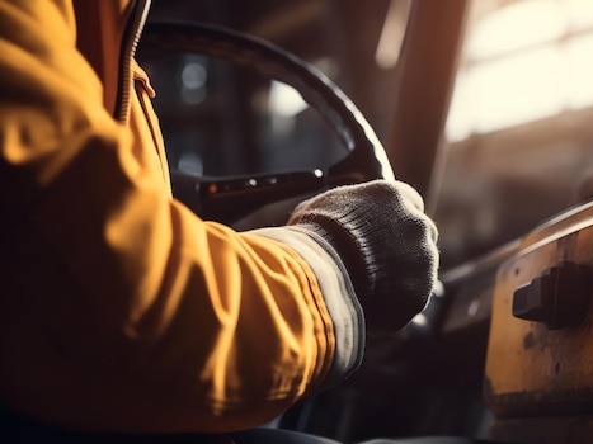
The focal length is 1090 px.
Looking through the camera, the work glove at <379, 246> is about 737 mm away.
Measured from the camera, the steering wheel is 1030 mm away.
